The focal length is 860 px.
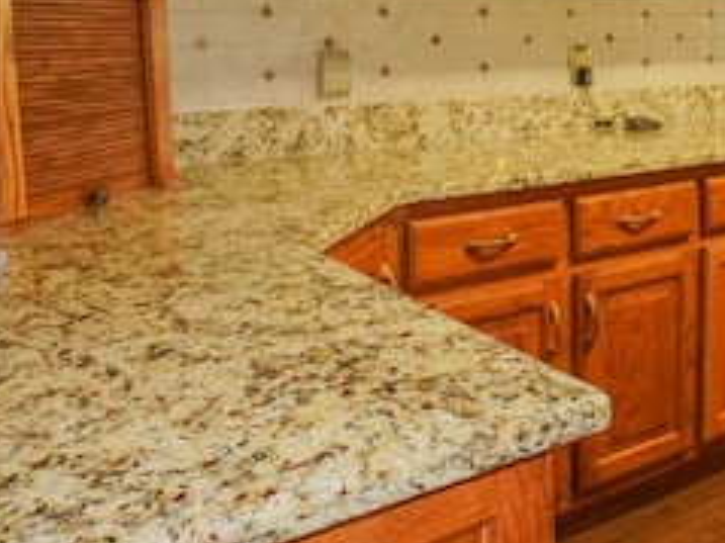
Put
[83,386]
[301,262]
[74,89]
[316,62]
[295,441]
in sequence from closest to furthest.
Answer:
[295,441] → [83,386] → [301,262] → [74,89] → [316,62]

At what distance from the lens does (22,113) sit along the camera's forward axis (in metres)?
1.45

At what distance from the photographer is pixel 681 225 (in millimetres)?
2018

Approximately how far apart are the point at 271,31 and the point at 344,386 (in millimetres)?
1537

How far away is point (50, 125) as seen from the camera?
1.53 m

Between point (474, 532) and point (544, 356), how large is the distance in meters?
1.28

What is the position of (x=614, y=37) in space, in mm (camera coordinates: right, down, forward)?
(788, -731, 2529)

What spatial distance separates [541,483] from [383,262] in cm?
101

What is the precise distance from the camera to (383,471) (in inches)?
24.7

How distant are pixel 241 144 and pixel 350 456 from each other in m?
1.54

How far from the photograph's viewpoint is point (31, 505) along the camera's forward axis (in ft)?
2.03

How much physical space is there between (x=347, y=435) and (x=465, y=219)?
3.81 ft

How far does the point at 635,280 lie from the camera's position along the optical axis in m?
1.99

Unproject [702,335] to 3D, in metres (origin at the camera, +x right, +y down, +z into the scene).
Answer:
(0.88, 0.17, 2.12)

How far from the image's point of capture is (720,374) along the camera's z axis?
7.12ft

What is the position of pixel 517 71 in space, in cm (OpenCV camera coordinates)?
(45, -58, 241)

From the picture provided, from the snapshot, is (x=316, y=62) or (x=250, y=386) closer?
(x=250, y=386)

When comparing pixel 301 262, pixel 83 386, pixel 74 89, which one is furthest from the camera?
pixel 74 89

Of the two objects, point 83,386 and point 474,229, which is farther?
point 474,229

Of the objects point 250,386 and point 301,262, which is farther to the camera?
point 301,262

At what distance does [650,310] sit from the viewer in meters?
2.04

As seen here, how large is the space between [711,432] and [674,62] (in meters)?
1.21

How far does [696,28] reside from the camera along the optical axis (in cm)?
266
